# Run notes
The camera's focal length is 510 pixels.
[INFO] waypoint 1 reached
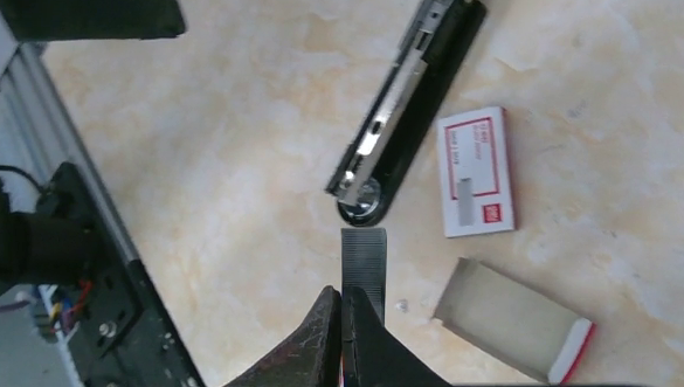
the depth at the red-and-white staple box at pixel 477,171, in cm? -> ~27.5cm.
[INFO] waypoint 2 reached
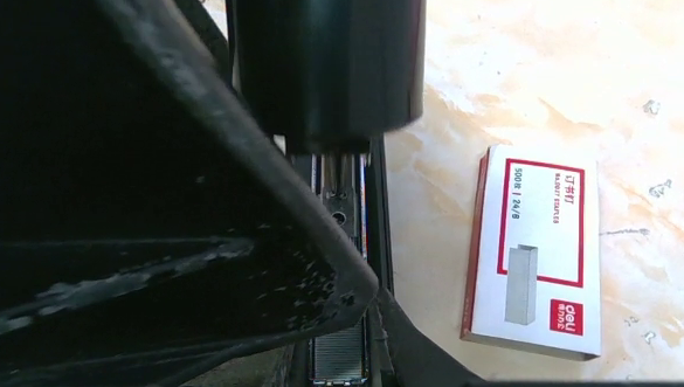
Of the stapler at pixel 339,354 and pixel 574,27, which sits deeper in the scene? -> Pixel 574,27.
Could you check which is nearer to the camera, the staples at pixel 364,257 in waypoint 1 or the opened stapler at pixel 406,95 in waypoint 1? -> The staples.
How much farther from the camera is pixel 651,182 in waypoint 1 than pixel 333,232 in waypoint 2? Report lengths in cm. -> 16.5cm.
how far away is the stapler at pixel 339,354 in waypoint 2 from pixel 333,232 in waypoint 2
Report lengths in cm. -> ~6.2cm.
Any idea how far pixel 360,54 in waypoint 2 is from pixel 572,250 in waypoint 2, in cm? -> ~10.3cm.
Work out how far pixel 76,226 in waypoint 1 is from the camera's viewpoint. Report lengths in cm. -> ~46.7cm.
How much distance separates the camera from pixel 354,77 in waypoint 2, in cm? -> ~9.5cm.
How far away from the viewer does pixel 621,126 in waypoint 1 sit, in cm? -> ~25.0cm.
